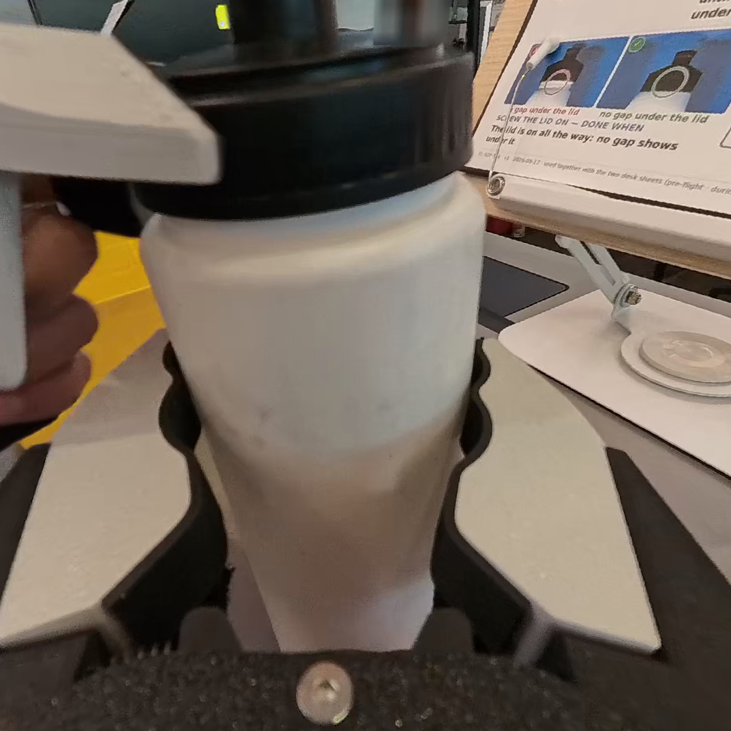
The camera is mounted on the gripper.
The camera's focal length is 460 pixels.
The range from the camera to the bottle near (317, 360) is 8 cm.
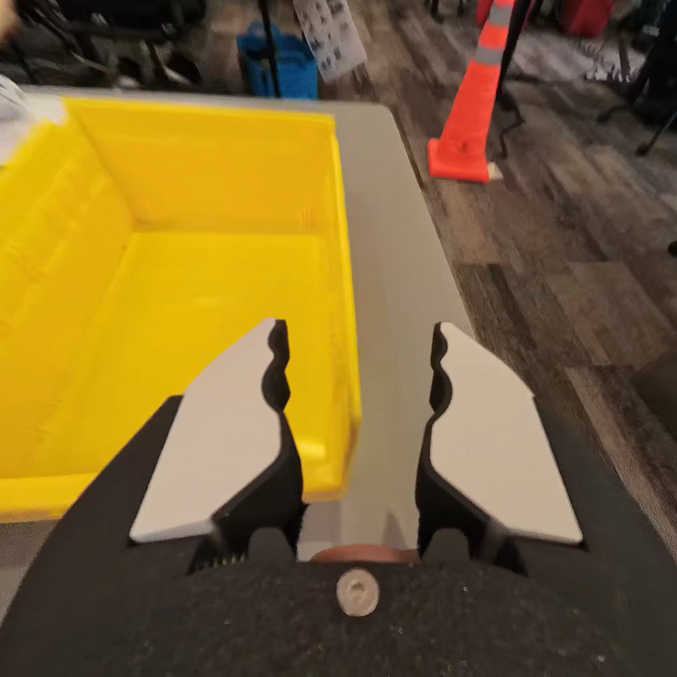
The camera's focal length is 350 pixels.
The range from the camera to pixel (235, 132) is 31 cm.
